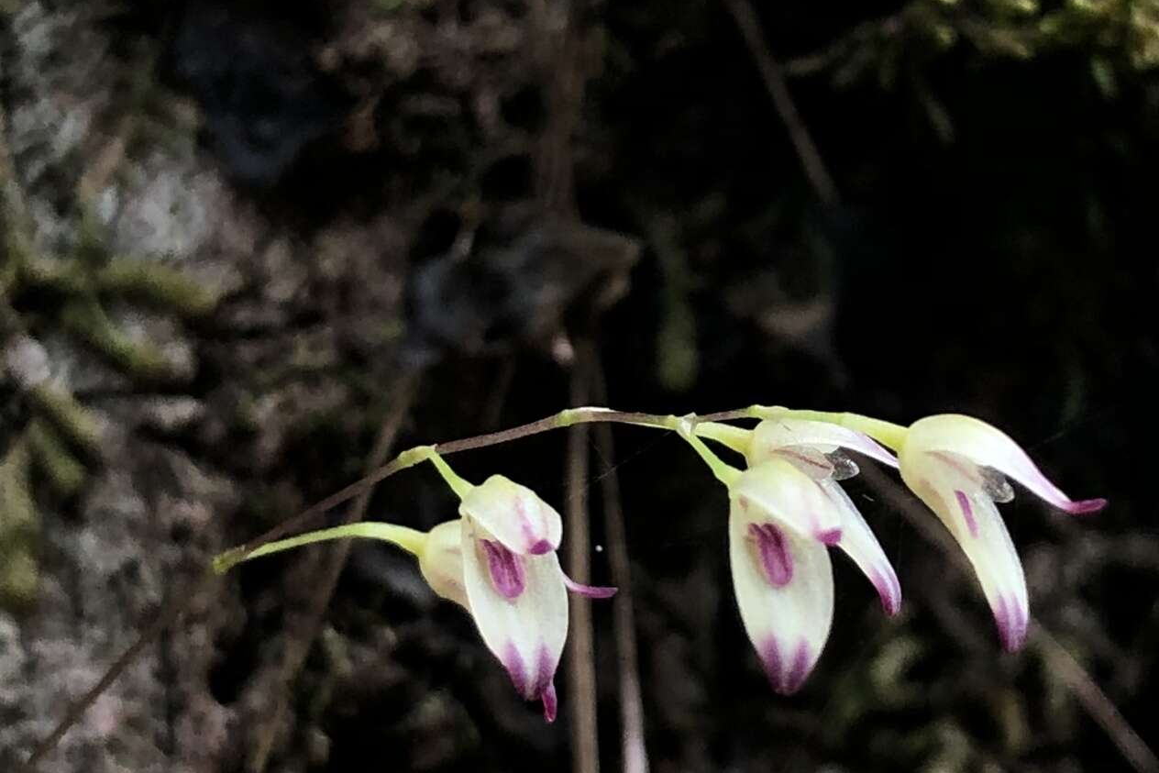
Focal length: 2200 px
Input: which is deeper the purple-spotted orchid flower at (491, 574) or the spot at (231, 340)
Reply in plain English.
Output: Comparing how far the purple-spotted orchid flower at (491, 574) and the spot at (231, 340) are from the camera, the farther is the spot at (231, 340).
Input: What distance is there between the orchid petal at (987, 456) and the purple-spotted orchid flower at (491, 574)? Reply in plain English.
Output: The purple-spotted orchid flower at (491, 574) lies at a distance from the orchid petal at (987, 456) of about 2.9cm.
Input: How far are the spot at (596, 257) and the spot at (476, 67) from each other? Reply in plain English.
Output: In the real scene, the spot at (596, 257) and the spot at (476, 67) are separated by 2.0cm, point to point.
